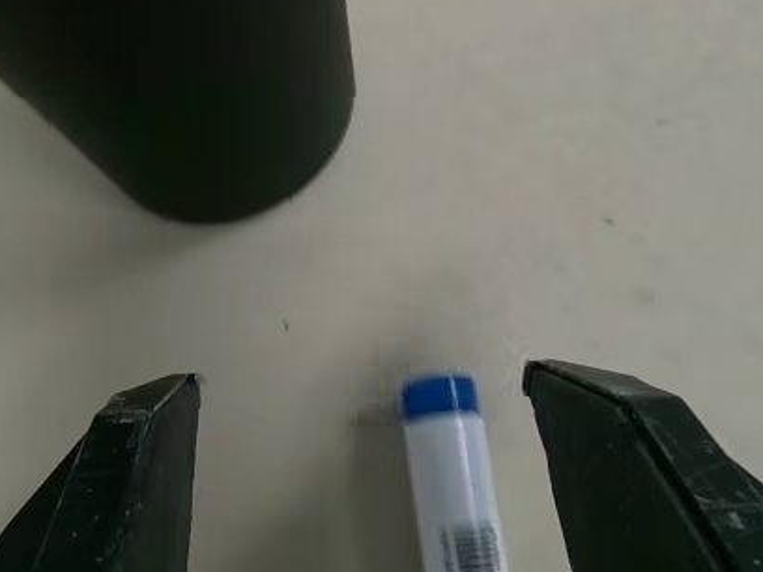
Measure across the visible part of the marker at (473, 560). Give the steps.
Actual size ≈ 1.2 cm
Endpoints: (422, 569), (504, 556)
Size in pixels = sqrt((504 - 422)^2 + (569 - 556)^2) = 83 px
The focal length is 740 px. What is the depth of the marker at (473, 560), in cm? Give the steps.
Distance = focal length * actual size / size in pixels = 740 * 1.2 / 83 = 10.7 cm
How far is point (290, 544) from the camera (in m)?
0.129
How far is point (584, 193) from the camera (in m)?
0.146
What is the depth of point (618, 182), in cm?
14.6
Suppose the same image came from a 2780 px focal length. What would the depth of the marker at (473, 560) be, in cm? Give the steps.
Distance = focal length * actual size / size in pixels = 2780 * 1.2 / 83 = 40.2 cm
